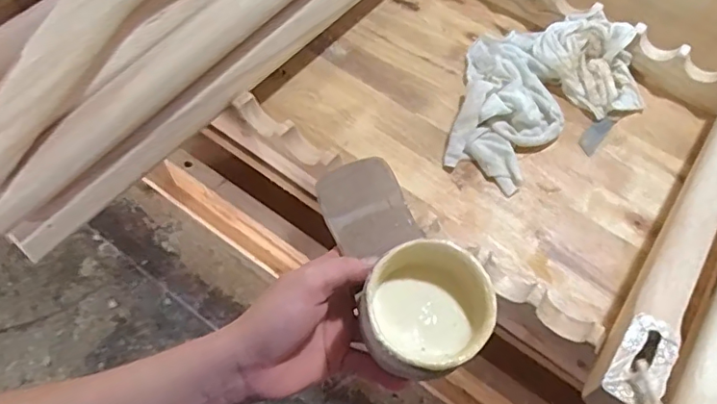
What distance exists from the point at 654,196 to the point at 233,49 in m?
0.414

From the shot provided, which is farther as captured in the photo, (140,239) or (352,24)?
(140,239)

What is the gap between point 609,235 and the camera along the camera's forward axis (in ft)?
1.577

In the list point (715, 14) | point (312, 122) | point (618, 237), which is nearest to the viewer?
point (618, 237)

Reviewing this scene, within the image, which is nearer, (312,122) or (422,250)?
(422,250)

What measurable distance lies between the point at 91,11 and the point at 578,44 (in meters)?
0.449

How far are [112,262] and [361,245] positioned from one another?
121.3cm

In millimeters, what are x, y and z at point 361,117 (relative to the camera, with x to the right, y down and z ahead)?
(4, -85, 540)

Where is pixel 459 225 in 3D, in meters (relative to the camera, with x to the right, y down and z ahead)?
(0.093, 0.021, 0.490)

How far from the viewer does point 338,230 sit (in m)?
0.396

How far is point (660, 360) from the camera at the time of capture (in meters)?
0.330

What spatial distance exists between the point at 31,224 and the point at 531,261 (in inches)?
15.36

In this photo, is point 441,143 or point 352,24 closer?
point 441,143

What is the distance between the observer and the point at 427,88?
56.5 cm

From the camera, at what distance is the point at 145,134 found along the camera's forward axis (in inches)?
17.37

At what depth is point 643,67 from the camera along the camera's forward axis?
22.08 inches

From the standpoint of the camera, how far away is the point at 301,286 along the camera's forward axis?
0.356m

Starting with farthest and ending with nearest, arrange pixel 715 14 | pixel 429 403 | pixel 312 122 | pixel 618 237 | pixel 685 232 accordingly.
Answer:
1. pixel 715 14
2. pixel 429 403
3. pixel 312 122
4. pixel 618 237
5. pixel 685 232

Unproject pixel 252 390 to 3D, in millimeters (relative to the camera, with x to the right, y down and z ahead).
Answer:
(-65, 117, 354)

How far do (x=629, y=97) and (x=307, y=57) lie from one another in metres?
0.345

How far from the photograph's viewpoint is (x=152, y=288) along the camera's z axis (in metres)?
1.414

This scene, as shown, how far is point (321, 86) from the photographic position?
0.559 meters

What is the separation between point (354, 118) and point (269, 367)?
270mm
